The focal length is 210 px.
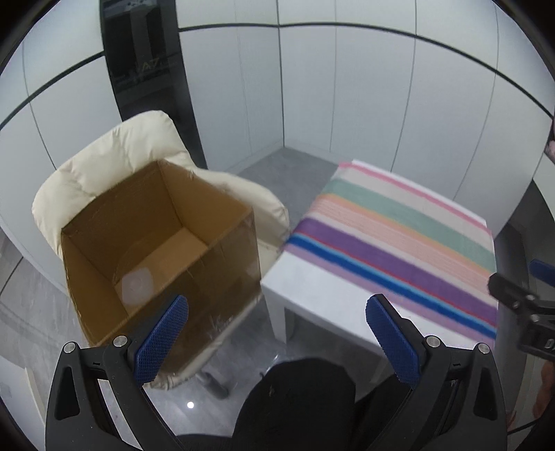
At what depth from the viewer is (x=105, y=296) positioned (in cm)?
31.4

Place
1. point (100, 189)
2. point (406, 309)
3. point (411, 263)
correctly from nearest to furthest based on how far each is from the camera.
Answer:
1. point (406, 309)
2. point (411, 263)
3. point (100, 189)

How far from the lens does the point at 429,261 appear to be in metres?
0.391

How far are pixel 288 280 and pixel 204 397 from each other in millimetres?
603

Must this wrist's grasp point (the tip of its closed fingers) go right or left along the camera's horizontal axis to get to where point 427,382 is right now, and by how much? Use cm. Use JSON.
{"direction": "right", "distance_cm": 4.8}

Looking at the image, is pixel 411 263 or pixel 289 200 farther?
pixel 289 200

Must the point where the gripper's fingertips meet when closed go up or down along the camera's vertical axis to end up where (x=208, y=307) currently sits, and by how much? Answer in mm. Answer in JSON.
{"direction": "down", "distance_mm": 71}

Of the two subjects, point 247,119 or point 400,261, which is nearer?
point 400,261

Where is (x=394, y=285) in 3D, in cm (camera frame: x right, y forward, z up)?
(23.4, 36.5, -10.0)

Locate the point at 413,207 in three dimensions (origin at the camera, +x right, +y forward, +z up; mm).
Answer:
(387, 506, 77)

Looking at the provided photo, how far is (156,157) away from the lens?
0.515 metres

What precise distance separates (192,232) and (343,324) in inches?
16.45

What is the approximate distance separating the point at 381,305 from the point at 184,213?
18.83 inches

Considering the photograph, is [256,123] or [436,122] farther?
[256,123]

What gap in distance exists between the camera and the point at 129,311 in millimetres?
375

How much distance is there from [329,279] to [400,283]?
0.493 feet

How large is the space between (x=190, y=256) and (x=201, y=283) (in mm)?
255

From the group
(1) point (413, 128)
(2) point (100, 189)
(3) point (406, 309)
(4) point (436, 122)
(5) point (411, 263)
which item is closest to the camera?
(3) point (406, 309)

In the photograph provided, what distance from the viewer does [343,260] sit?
0.412 metres

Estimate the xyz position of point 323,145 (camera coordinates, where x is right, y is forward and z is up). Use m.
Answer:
(0.345, 1.440, 0.653)

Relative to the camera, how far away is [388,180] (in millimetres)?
589

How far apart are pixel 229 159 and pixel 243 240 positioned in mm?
1168

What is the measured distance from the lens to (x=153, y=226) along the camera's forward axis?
468 mm

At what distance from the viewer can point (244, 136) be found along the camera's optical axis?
130.1 centimetres

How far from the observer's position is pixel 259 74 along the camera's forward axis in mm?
1093

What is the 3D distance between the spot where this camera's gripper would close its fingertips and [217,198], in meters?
0.230

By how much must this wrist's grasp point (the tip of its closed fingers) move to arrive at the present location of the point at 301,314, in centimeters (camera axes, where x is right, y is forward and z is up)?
(4.8, 24.4, -11.3)
